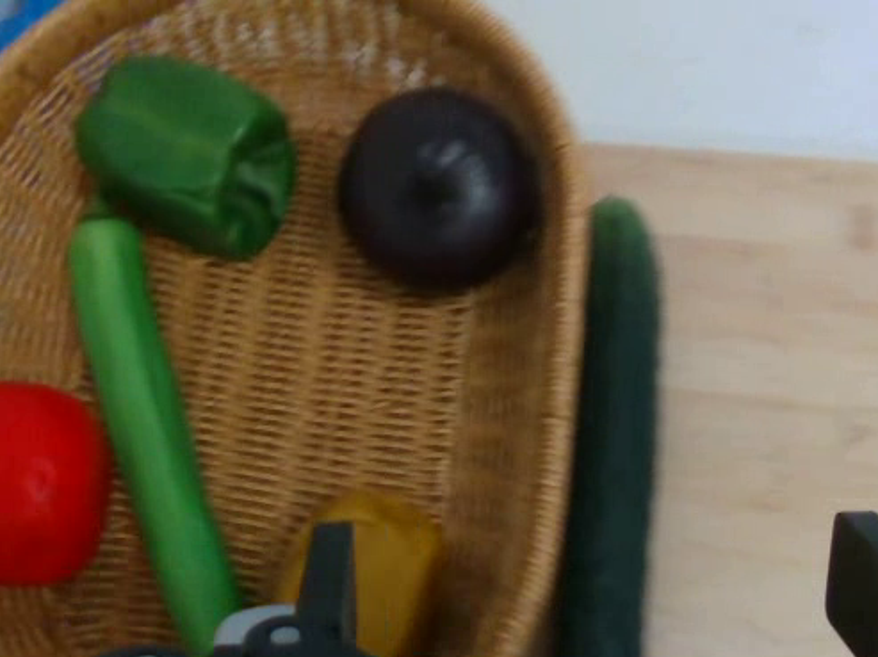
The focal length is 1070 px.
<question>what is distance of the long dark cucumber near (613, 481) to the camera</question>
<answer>The long dark cucumber near (613, 481) sits about 40.7 cm away.</answer>
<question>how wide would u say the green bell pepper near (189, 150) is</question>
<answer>Maybe 9.0 cm.</answer>
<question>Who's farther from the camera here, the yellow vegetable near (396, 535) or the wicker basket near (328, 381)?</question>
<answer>It's the wicker basket.</answer>
